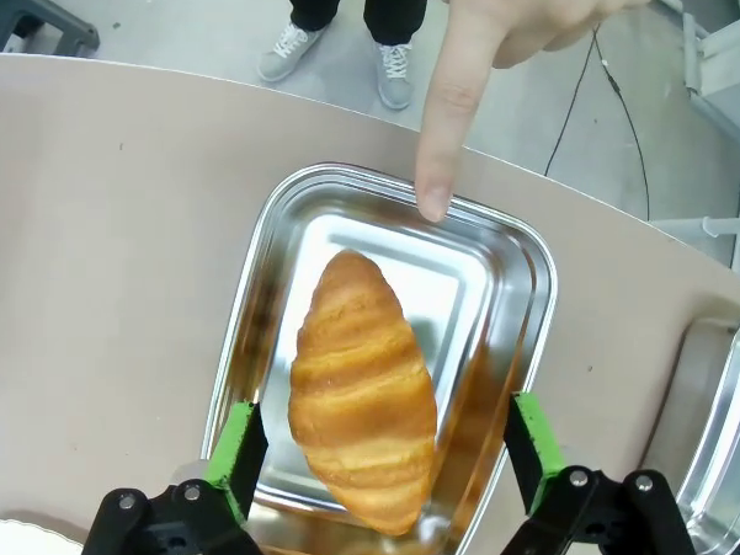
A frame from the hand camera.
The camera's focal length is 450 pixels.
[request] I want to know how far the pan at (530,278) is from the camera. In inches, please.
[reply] 7.6
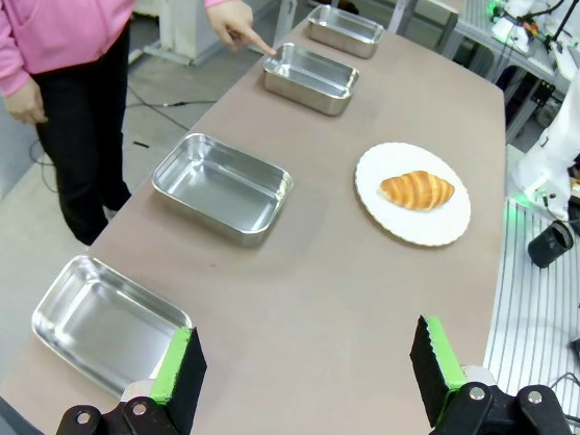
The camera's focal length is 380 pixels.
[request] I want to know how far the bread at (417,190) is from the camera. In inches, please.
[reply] 23.9
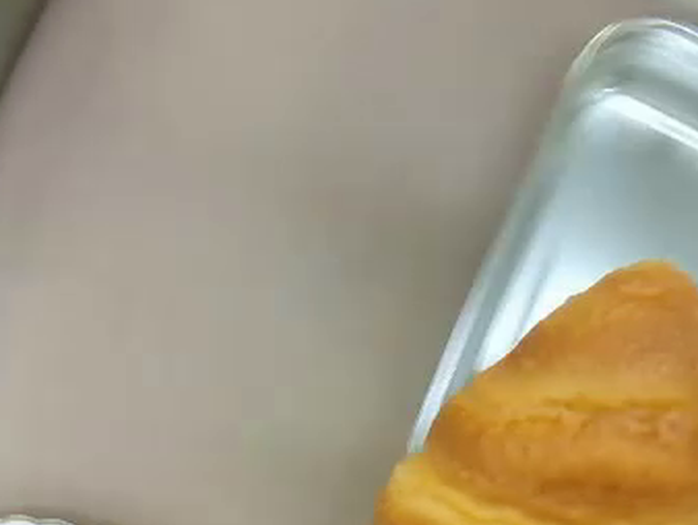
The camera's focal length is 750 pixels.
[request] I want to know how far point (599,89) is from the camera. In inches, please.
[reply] 10.9
